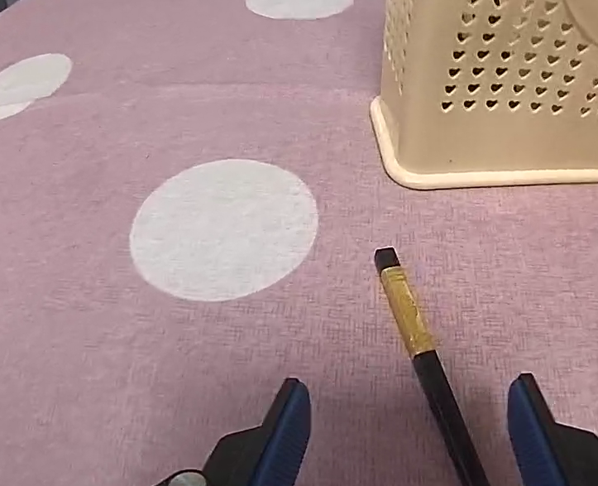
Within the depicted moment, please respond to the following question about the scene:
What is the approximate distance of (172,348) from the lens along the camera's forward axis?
15.7 cm

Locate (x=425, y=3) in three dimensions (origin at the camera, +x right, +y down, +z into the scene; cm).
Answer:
(3.6, -7.4, 14.1)

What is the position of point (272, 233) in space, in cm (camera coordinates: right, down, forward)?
(-1.0, -0.4, 18.5)

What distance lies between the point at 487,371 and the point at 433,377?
0.019 meters

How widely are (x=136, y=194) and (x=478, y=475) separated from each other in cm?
16.2

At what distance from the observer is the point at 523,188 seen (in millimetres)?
196

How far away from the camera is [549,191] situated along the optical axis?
195mm

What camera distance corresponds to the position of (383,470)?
5.04 inches

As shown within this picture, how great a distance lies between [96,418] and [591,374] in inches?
6.23

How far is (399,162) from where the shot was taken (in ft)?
0.647

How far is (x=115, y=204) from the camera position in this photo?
0.199 m

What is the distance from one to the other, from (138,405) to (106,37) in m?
0.247

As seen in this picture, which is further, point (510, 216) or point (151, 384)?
point (510, 216)

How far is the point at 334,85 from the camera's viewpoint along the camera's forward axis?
0.806ft

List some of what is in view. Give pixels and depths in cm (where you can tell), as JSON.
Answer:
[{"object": "cream perforated utensil holder", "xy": [567, 7], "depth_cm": 13.3}, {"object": "gold band", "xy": [408, 314]}, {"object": "pink dotted tablecloth", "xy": [78, 165], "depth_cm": 21.6}]

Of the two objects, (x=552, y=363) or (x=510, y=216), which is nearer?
(x=552, y=363)

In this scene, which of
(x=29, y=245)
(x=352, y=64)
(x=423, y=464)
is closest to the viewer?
(x=423, y=464)

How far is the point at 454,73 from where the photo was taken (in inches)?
6.30
